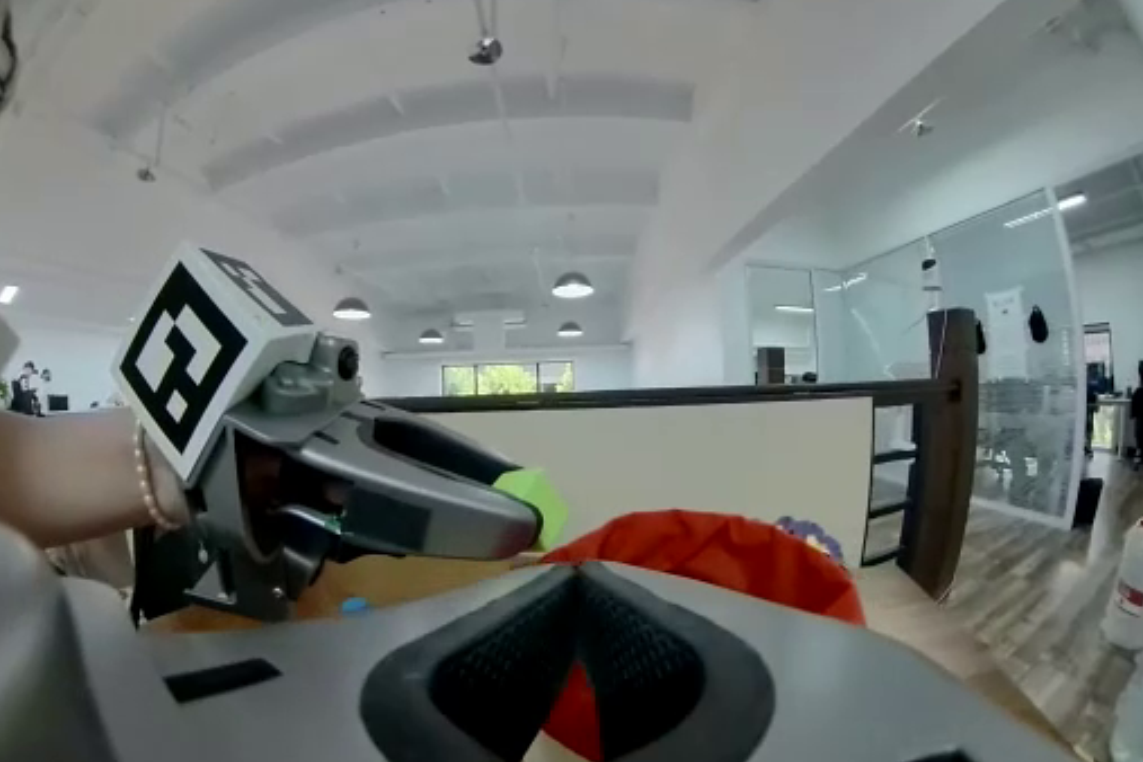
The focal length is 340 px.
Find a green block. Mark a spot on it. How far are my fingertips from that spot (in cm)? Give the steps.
Where the fingertips would meet: at (561, 556), depth ≈ 10.7 cm
Green block: at (528, 485), depth ≈ 15.0 cm
Ahead = object depth − fingertip depth = 15.0 − 10.7 = 4.3 cm
Right of the fingertips ≈ -1.8 cm
Down from the fingertips ≈ -1.2 cm
Straight-line distance = √(ahead² + right² + down²) = √(4.3² + (-1.8)² + (-1.2)²) = 4.8 cm
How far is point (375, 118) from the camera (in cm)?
243.2
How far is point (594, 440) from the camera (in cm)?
70.3
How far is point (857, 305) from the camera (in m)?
3.17
